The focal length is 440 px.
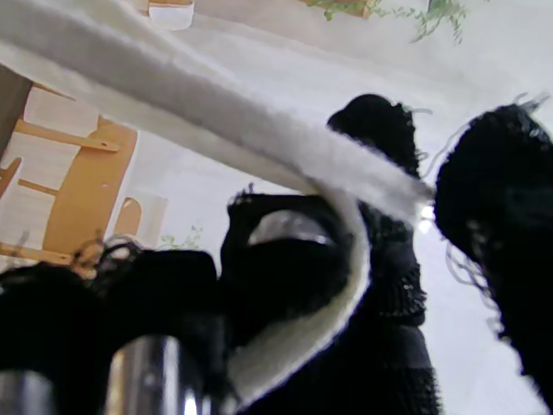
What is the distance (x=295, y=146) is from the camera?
0.086 m

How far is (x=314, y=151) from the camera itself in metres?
0.086

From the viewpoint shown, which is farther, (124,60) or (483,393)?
(483,393)

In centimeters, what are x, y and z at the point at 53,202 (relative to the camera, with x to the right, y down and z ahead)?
(-20.3, -0.5, 37.4)

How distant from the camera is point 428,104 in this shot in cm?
55.8

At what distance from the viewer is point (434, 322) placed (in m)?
0.461

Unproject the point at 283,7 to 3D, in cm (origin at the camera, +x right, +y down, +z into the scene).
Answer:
(0.8, -25.3, 54.9)

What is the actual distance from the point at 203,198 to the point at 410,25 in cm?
36.5

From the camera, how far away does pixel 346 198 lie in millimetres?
89

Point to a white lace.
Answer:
(159,82)

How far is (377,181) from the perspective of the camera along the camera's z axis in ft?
0.295

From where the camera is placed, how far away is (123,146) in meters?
0.403

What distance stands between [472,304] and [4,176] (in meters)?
0.479

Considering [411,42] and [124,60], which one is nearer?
[124,60]

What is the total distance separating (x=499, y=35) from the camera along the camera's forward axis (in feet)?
1.967

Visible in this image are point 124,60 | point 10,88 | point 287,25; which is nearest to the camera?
point 124,60

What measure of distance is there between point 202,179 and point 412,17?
1.191 feet

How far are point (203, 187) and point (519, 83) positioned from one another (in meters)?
0.432
